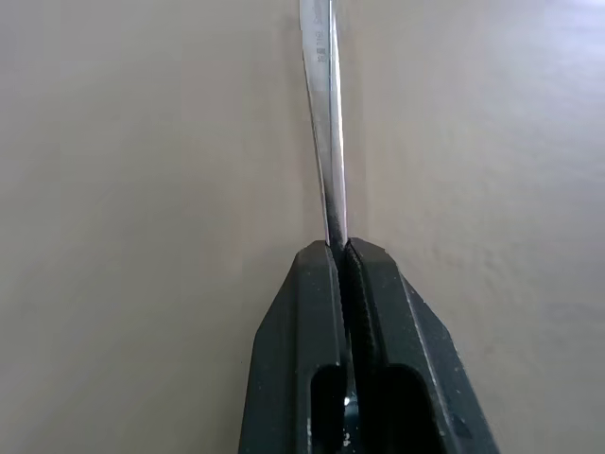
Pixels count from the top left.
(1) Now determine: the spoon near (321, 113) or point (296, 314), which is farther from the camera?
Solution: the spoon near (321, 113)
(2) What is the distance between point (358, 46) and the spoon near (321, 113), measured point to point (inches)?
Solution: 1.2 in
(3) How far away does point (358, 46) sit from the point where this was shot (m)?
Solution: 0.125 m
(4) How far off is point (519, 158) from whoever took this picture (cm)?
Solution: 11.5 cm
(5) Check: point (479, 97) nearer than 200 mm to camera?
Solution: yes
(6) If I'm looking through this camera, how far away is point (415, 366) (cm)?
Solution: 5.9 cm
